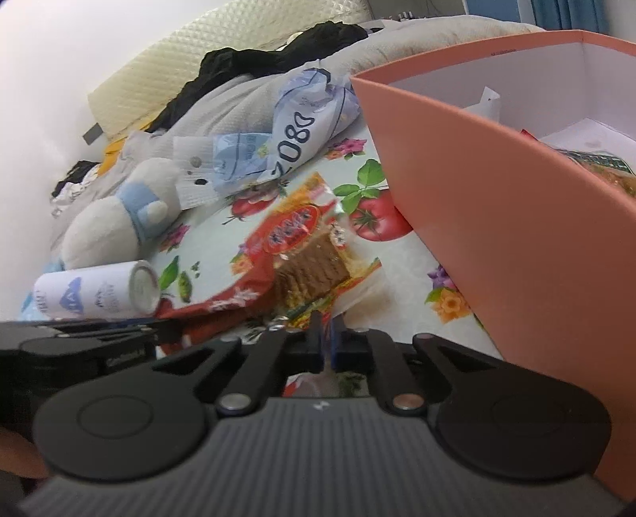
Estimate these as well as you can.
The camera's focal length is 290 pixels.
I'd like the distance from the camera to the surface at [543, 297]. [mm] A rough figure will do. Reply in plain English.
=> Roughly 75 mm.
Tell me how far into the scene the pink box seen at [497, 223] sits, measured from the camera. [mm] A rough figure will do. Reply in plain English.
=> Approximately 90 mm.
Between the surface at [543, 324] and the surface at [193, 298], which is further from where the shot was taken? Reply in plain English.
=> My answer is the surface at [193, 298].
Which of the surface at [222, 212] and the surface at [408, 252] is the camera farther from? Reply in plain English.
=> Looks like the surface at [222, 212].
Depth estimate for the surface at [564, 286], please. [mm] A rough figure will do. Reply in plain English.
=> It's 61 mm away.
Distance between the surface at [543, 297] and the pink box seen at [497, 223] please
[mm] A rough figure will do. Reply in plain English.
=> The distance is about 31 mm.
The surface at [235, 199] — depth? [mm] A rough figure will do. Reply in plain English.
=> Looks like 372 mm.
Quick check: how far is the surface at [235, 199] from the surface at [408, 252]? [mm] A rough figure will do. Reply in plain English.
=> Around 249 mm, point to point.
